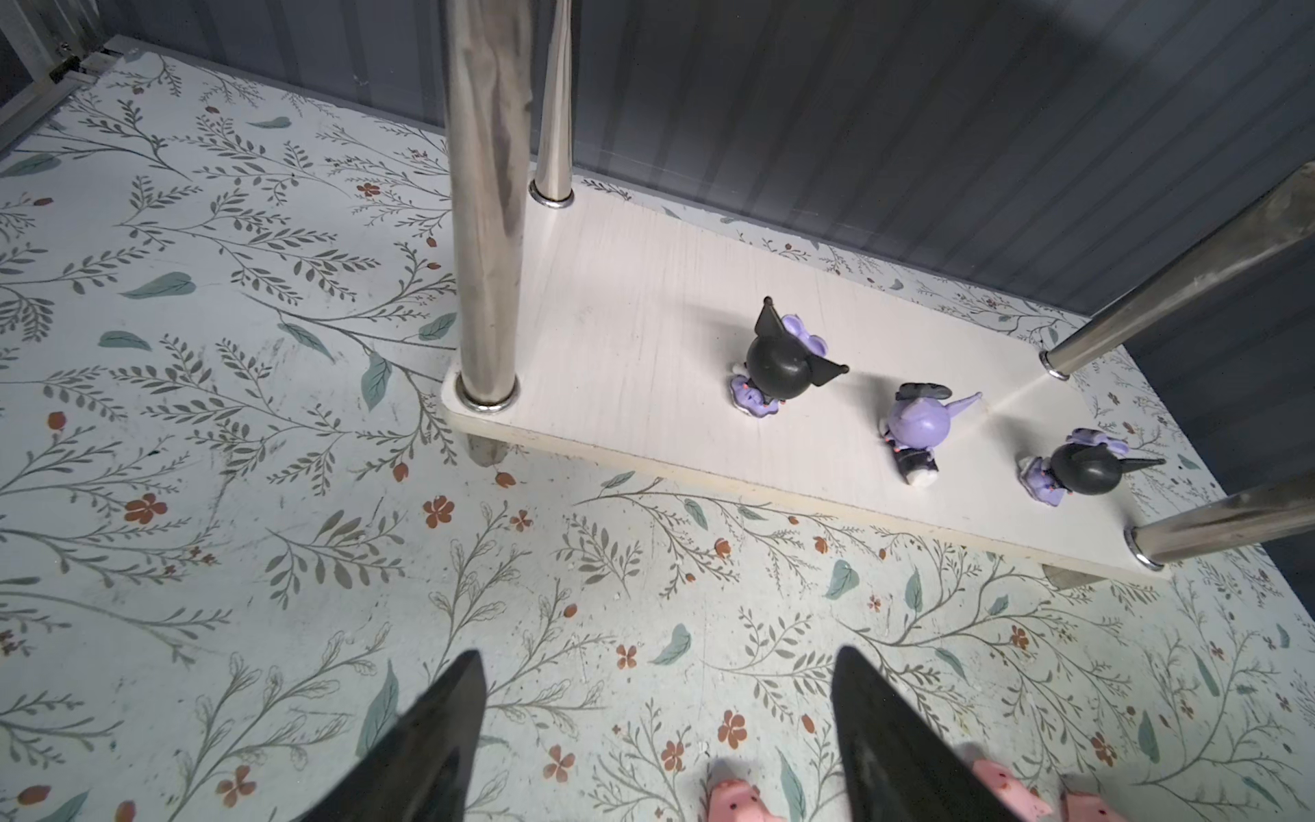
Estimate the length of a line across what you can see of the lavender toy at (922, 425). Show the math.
Real span ≈ 3.4 cm
Opposite edges: (892, 409), (945, 438)
Span in the image = √((945 - 892)² + (438 - 409)²) = 60 px
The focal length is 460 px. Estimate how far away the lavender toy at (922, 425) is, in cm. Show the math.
Depth = focal length × real span / span in the image = 460 × 3.4 / 60 = 26.1 cm
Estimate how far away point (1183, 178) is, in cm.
51.5
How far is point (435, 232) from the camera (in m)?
0.358
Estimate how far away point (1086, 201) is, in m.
0.536
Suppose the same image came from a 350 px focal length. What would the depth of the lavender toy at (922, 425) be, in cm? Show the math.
Depth = focal length × real span / span in the image = 350 × 3.4 / 60 = 19.8 cm
